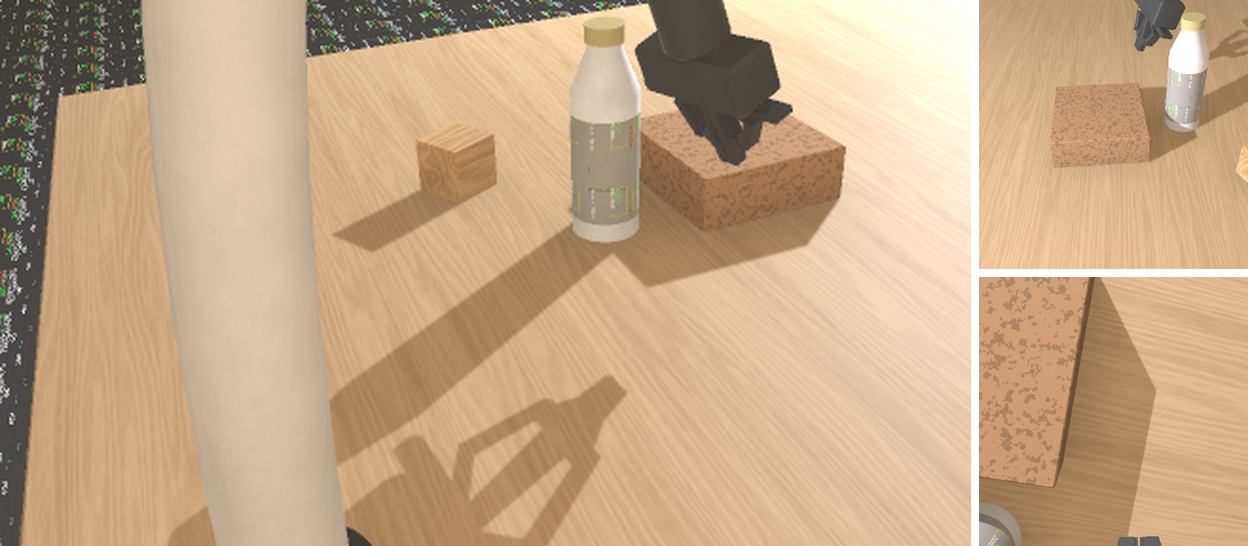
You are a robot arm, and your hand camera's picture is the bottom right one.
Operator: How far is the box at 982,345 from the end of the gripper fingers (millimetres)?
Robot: 120 millimetres
